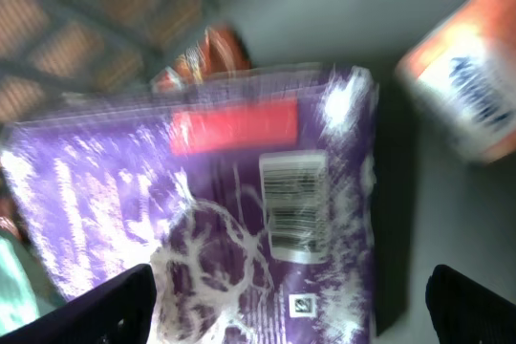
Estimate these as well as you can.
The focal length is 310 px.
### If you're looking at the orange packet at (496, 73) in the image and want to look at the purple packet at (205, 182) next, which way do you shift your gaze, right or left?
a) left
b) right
a

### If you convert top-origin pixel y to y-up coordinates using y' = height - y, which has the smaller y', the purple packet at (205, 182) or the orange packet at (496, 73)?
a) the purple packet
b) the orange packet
a

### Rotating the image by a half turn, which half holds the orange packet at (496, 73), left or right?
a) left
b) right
a

